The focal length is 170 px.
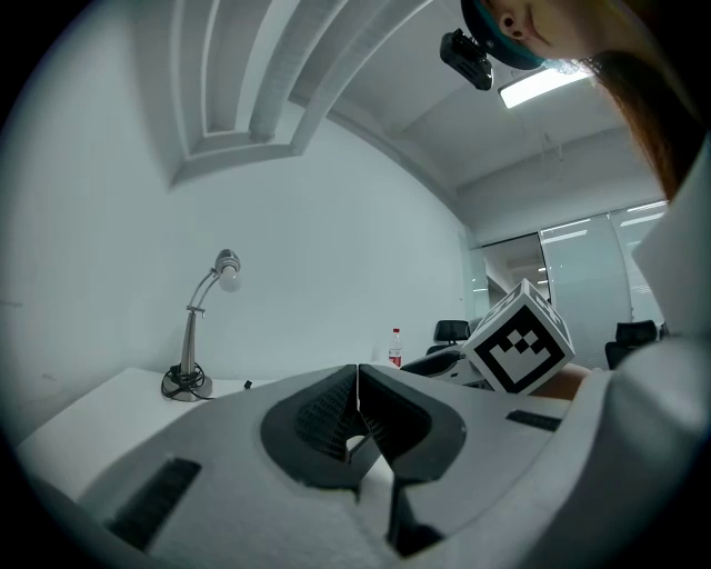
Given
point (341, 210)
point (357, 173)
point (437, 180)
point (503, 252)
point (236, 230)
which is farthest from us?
point (503, 252)

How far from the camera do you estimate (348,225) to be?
2.952ft

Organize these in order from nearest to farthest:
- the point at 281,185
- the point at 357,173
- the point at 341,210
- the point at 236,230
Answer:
the point at 236,230, the point at 281,185, the point at 341,210, the point at 357,173

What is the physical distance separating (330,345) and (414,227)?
1.098 meters

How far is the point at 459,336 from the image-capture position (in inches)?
49.77

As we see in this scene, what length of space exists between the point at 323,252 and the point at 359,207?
0.403 meters

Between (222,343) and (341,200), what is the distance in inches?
35.30

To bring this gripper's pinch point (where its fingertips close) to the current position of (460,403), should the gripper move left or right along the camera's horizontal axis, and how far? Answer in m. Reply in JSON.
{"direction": "right", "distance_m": 0.034}

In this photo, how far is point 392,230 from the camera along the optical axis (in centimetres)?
111.3

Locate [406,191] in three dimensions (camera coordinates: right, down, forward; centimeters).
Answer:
(42.8, -79.7, 131.7)

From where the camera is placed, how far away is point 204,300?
1.590ft

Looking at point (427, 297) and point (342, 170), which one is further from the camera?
point (427, 297)

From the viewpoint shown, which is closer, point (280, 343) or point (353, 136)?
point (280, 343)

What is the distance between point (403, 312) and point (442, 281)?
637mm

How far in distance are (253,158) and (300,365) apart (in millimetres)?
1001

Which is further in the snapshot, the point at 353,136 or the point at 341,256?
the point at 353,136

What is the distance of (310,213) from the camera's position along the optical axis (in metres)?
0.777

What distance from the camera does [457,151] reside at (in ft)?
6.285

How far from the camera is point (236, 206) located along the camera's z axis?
58.2 cm

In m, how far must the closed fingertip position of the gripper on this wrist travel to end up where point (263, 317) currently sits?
0.619

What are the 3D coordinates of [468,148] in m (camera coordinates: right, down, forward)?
(1.658, -2.013, 1.811)

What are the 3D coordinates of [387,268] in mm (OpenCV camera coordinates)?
(189, -94, 1025)

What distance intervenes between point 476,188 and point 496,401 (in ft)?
11.505

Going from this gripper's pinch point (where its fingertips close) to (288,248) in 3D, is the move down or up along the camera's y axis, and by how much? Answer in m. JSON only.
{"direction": "up", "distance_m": 0.207}

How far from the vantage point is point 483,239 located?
7.393 ft

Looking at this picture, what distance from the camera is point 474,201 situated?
2.358 metres

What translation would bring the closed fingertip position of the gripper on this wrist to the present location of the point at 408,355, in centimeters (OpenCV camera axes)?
(33.6, 42.3, 93.2)
